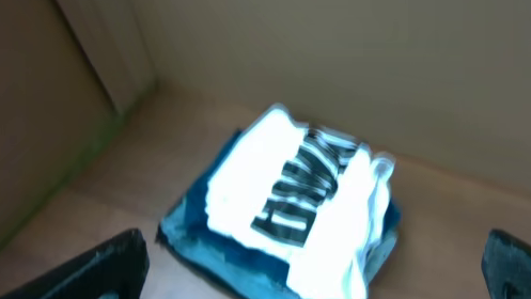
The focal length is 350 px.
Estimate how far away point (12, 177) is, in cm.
51.9
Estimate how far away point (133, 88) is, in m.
0.693
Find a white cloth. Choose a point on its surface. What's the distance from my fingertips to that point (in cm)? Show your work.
Where the fingertips would meet: at (314, 246), depth ≈ 9.5 cm
White cloth: at (340, 223), depth ≈ 41.5 cm
Forward = object depth - fingertip depth = 41.5 - 9.5 = 32.0 cm
Right of the fingertips ≈ 2.8 cm
Down from the fingertips ≈ 8.6 cm
Total distance = sqrt(forward^2 + right^2 + down^2) = sqrt(32.0^2 + 2.8^2 + 8.6^2) = 33.3 cm
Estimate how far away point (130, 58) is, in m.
0.662
